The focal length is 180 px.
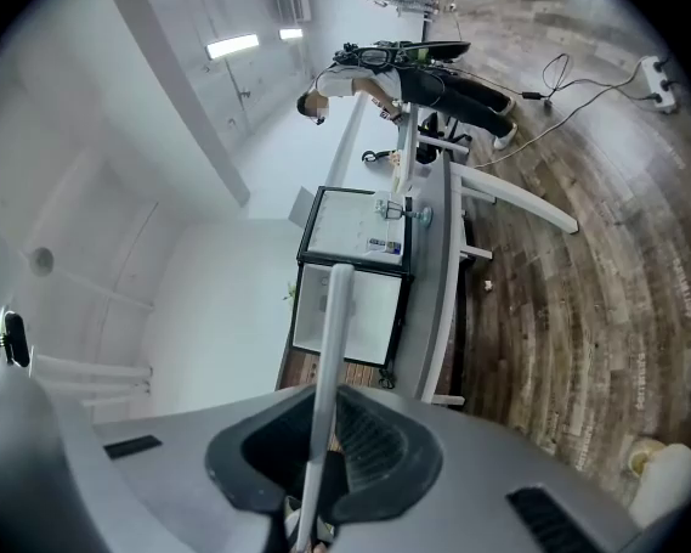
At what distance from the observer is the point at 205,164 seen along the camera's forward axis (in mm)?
1049

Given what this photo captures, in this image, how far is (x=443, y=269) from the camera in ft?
1.613

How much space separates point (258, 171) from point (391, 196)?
183.1 cm

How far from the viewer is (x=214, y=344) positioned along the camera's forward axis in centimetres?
118.1

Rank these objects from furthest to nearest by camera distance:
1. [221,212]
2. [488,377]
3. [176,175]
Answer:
[221,212]
[176,175]
[488,377]

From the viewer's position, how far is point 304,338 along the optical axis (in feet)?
2.715

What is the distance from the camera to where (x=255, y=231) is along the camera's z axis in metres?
1.498

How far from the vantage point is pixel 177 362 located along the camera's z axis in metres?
1.118

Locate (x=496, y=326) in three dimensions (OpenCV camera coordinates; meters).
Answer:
(0.969, 0.301, 0.981)

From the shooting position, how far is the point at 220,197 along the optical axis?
1.356m

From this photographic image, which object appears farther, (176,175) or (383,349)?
(176,175)

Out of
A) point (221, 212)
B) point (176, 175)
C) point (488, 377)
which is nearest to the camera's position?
point (488, 377)

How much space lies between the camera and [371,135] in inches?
87.21

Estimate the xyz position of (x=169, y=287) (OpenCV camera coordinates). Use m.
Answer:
(-1.749, 0.082, 1.377)

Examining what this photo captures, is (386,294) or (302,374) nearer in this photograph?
(386,294)

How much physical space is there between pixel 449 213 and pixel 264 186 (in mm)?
1778

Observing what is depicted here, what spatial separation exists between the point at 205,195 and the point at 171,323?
1.219m

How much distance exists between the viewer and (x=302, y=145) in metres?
2.013

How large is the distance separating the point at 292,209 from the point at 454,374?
1.806 meters

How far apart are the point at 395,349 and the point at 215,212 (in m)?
1.923

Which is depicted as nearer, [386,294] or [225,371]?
[386,294]

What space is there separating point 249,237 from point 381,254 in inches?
50.76

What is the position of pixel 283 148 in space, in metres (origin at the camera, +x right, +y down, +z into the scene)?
(-0.751, -1.622, 2.003)
